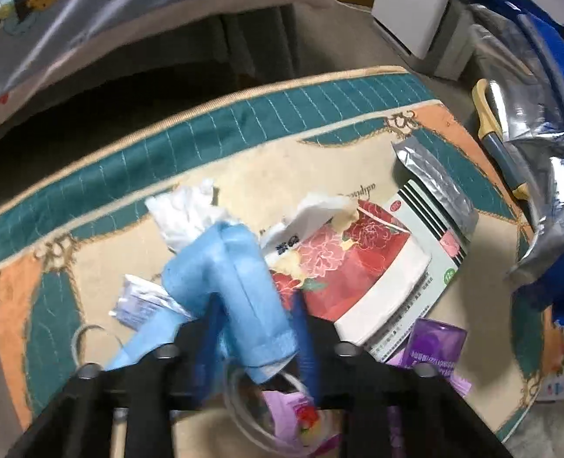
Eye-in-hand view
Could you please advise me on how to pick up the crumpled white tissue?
Pinch it gently from above, as it is soft and could tear.
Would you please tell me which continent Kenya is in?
Kenya is in Africa.
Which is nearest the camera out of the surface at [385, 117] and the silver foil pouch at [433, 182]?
Should be the silver foil pouch at [433, 182].
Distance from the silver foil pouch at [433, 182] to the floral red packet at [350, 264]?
Somewhere around 4.0 in.
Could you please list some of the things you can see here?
Floral packet, light blue fabric item, crumpled tissue, foil wrappers, purple container
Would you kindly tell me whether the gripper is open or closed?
It is open.
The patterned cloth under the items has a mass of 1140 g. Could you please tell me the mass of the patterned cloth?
1140 g
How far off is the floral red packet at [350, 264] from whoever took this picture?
Looks like 5.5 in.
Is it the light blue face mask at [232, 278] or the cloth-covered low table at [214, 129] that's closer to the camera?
The light blue face mask sits closer.
